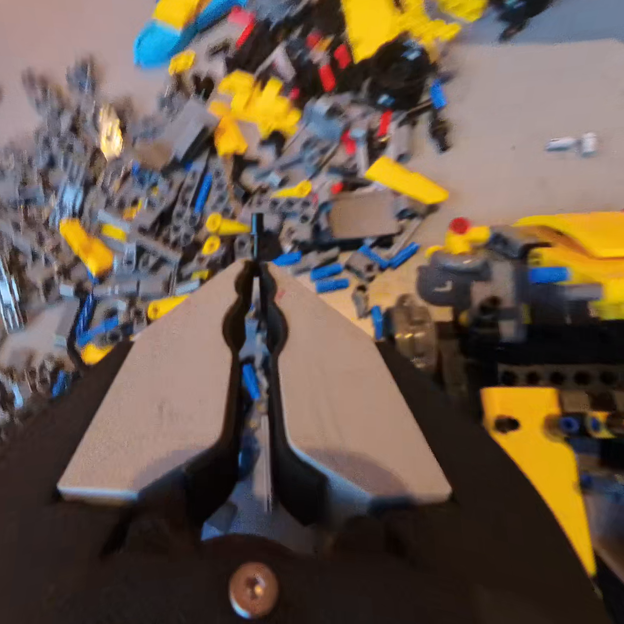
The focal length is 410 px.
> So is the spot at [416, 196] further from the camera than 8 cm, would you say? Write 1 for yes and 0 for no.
1
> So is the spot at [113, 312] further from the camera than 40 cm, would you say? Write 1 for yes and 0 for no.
0
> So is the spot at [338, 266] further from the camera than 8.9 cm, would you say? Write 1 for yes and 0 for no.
1
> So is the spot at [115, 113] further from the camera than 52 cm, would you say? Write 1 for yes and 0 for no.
0
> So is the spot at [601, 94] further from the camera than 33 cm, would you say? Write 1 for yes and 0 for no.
0
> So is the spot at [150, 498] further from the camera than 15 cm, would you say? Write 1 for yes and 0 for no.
0
